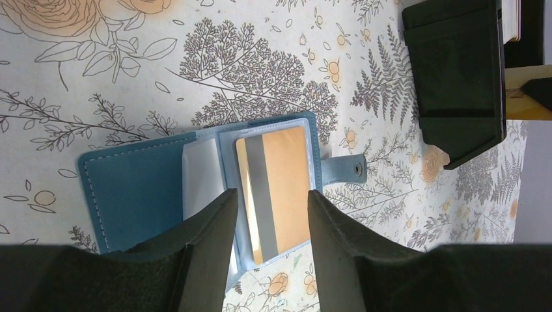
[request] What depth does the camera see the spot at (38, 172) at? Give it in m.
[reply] 0.126
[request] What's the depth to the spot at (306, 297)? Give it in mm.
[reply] 236
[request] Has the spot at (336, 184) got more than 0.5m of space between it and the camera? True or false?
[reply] false
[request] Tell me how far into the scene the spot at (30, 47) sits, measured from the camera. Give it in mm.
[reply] 120
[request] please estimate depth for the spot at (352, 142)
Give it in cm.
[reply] 24.8
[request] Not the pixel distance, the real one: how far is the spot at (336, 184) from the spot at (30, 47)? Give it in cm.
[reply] 21.2
